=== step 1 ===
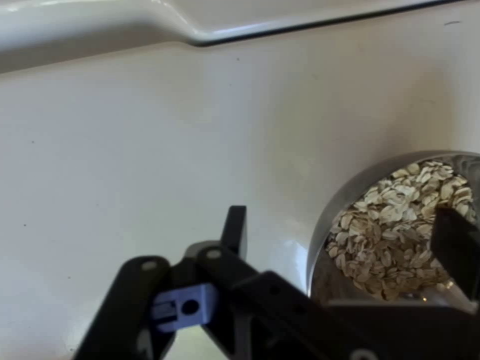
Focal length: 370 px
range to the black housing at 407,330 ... 8.4 centimeters
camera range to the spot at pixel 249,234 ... 22.6 centimeters
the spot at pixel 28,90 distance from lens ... 19.3 centimeters
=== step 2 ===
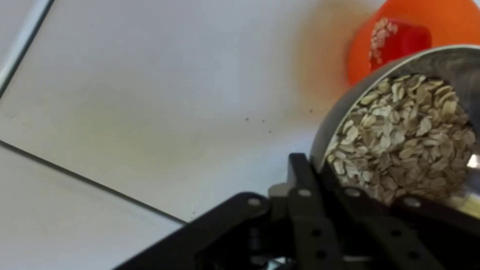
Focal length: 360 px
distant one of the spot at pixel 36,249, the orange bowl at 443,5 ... The orange bowl at 443,5
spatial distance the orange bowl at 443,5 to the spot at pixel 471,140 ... 14.9 centimeters
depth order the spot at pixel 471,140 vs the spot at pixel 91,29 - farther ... The spot at pixel 91,29
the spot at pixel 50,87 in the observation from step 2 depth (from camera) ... 24.1 centimeters
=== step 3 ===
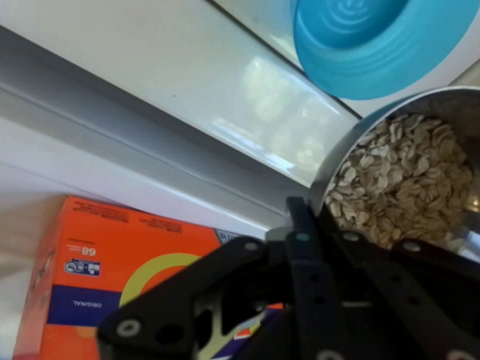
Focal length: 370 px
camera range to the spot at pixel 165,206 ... 35.4 centimeters
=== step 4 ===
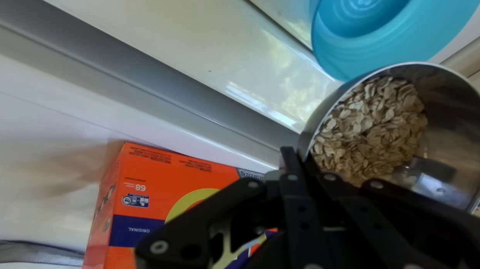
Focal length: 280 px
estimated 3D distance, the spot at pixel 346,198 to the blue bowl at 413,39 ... 19.3 centimeters
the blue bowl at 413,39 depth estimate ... 23.0 centimeters
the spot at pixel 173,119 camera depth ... 32.0 centimeters
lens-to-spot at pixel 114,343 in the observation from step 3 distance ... 8.0 centimeters
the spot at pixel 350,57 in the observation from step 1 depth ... 19.8 centimeters
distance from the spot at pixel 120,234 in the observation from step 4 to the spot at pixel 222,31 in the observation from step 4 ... 20.5 centimeters
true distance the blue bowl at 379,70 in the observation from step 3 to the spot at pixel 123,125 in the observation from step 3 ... 22.3 centimeters
